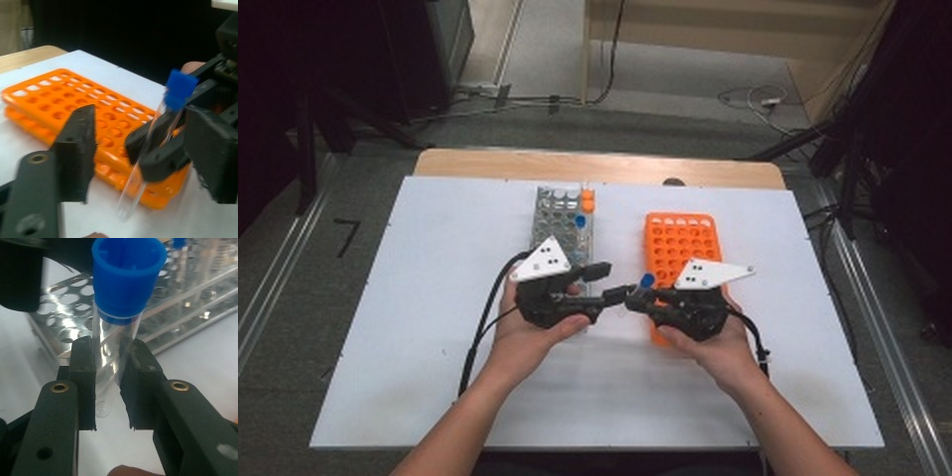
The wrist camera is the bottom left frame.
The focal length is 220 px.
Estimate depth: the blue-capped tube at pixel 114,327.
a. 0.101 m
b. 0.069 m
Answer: b
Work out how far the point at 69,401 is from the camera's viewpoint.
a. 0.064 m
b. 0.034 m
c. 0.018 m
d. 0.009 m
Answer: a
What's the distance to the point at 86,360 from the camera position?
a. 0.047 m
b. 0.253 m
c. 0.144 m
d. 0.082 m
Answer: d
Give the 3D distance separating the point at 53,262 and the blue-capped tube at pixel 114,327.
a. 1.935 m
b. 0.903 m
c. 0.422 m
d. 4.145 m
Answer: c
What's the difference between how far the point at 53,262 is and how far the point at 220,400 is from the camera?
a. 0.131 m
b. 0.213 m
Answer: b
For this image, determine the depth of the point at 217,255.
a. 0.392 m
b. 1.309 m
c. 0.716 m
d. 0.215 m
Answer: d
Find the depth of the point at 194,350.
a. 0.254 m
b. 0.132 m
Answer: a
